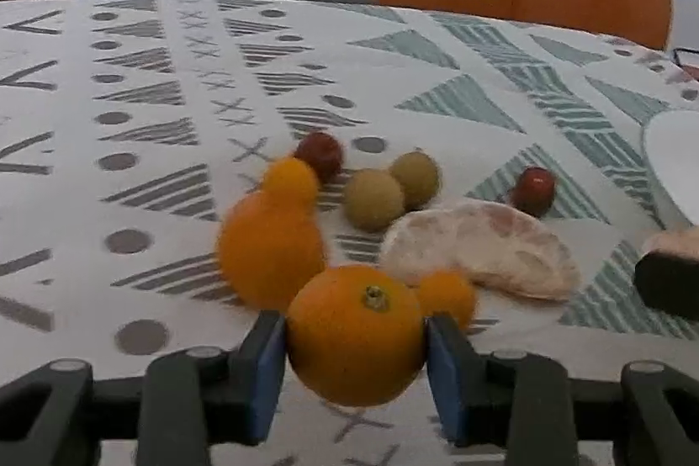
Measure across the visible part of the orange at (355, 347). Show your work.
True span ≈ 3.5 cm
Edges: (355, 264), (355, 407)
Span in pixels = 407 - 264 = 143 px
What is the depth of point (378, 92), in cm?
37.6
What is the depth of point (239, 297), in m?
0.216
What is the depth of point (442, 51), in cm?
44.5
